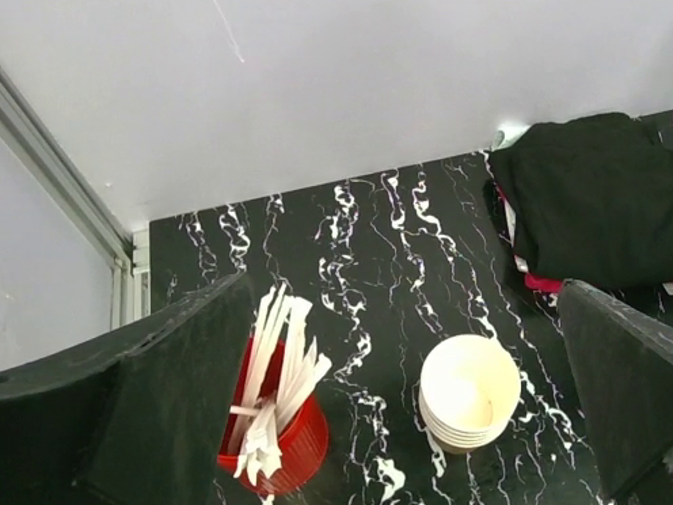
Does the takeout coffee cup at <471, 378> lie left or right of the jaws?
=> right
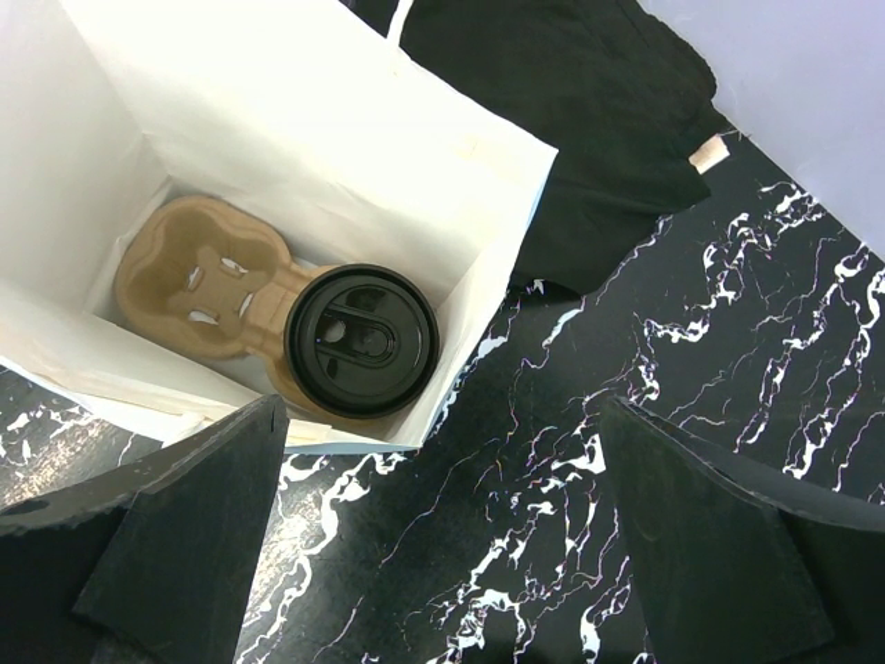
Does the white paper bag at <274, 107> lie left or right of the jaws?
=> left
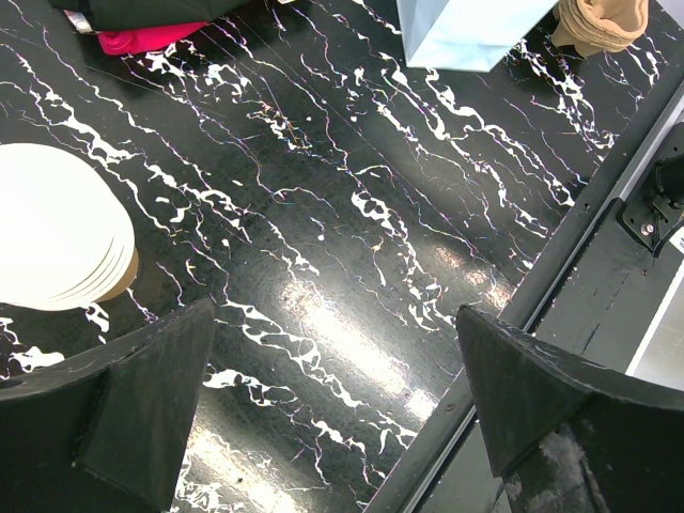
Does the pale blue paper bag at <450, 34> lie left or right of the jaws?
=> right
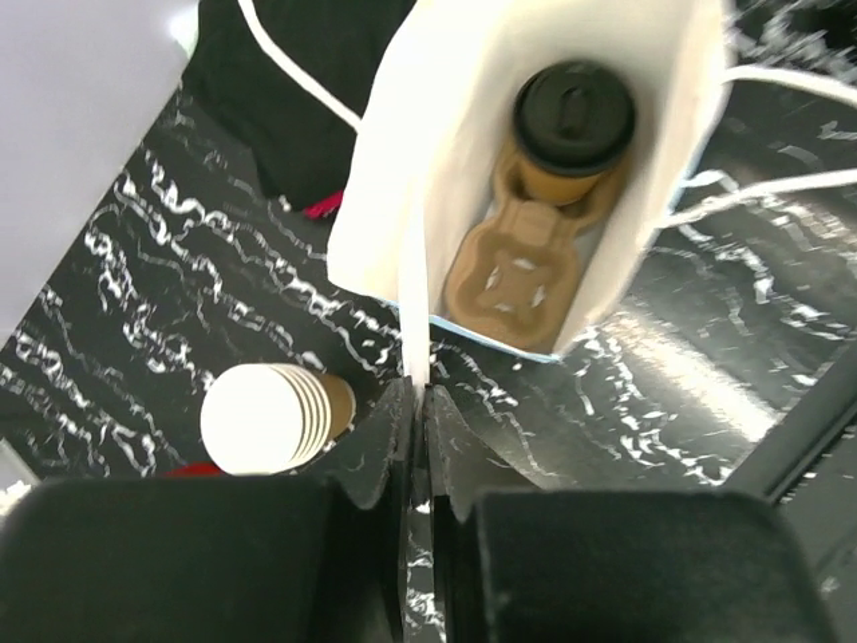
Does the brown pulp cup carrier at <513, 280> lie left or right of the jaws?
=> right
